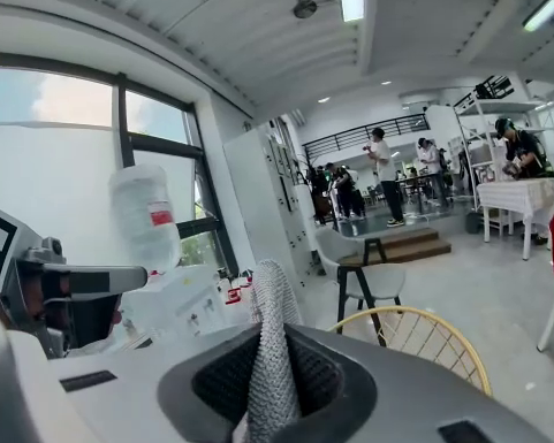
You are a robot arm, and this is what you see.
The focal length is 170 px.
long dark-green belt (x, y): Long dark-green belt not found.
